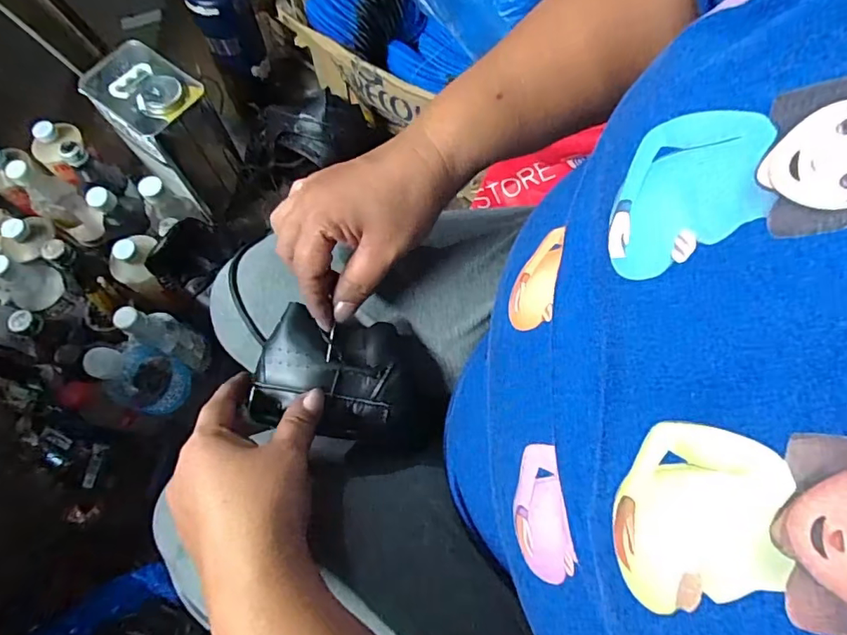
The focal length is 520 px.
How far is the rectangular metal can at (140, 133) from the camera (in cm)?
79.1
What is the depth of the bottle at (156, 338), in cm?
71.5
